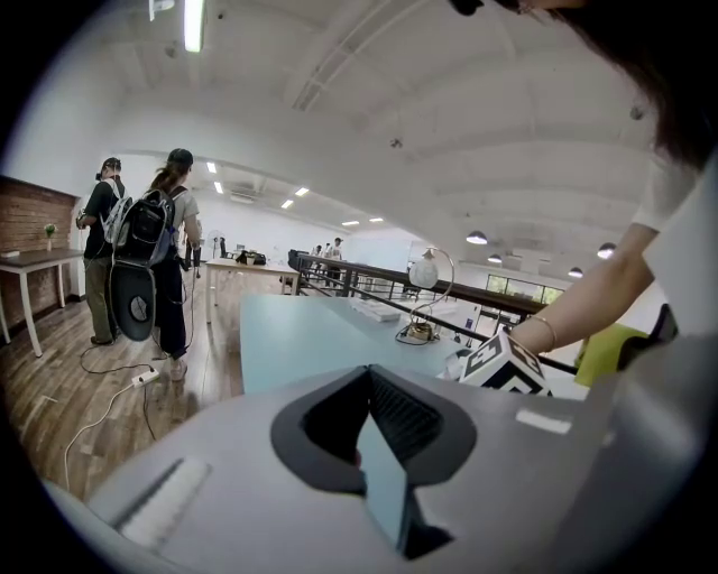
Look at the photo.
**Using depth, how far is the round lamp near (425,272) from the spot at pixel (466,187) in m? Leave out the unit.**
4.27

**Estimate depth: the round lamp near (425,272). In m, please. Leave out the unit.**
0.71

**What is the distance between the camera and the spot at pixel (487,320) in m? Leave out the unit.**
5.63

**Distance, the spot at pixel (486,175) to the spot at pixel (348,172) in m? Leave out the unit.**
3.00

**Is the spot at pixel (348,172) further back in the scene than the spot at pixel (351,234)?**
nope

